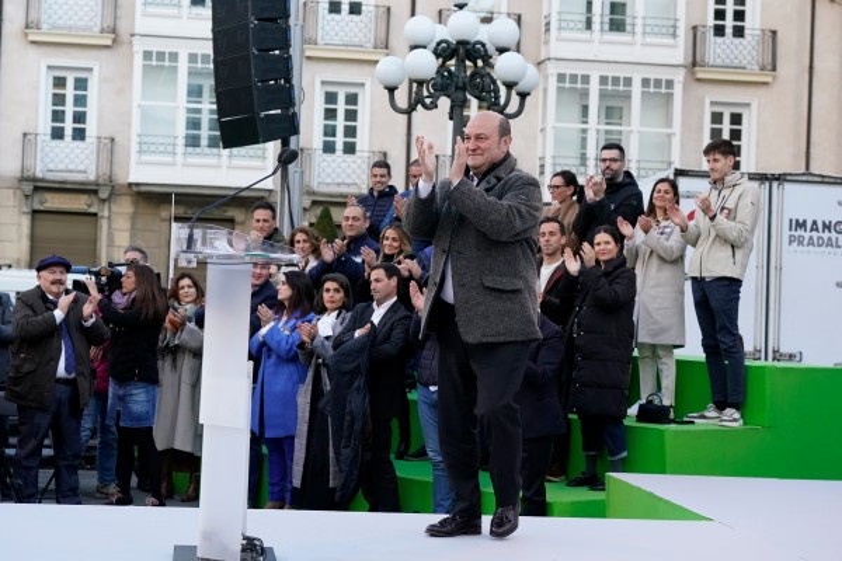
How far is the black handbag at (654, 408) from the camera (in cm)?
1182.0
